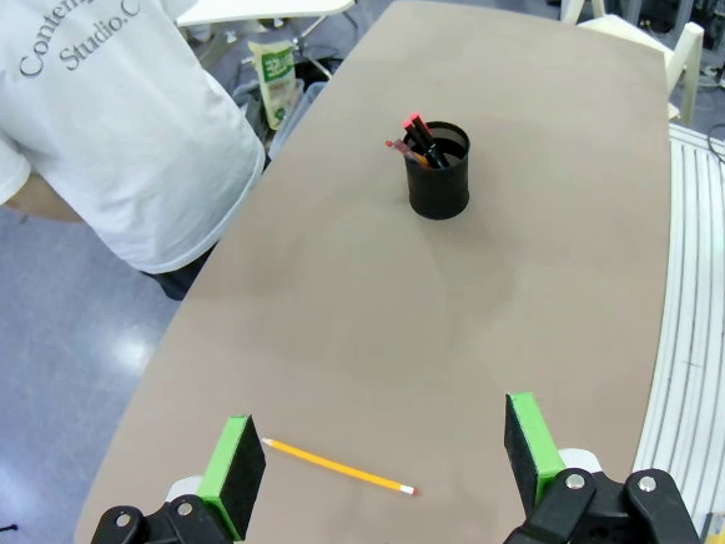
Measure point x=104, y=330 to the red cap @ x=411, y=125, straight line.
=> Estimated: 180 centimetres.
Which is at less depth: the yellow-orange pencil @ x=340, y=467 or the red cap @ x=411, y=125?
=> The yellow-orange pencil, by the look of it.
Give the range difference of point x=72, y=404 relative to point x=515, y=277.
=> 111 centimetres.
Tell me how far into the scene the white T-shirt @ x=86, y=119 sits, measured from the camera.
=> The depth is 53 centimetres.
